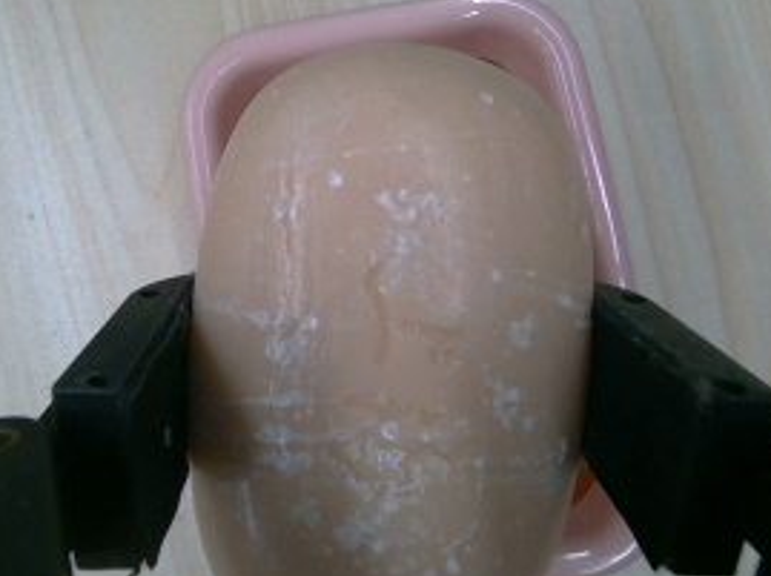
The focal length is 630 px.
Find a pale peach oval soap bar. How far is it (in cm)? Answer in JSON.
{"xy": [391, 339], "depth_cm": 6.9}
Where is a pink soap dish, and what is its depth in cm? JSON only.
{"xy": [488, 21], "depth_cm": 13.1}
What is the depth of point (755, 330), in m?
0.161
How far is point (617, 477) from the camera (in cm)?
7.9
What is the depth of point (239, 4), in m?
0.165
